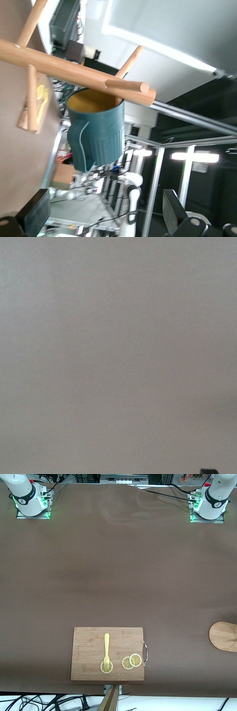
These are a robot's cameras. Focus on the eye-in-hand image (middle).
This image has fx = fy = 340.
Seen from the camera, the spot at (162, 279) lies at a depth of 51 centimetres.
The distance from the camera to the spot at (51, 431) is 56 centimetres.
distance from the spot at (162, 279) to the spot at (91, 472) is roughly 33 centimetres
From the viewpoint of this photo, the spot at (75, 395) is 55 centimetres away.
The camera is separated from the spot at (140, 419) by 55 centimetres.
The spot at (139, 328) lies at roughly 52 centimetres from the camera.
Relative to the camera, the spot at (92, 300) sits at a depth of 52 centimetres.
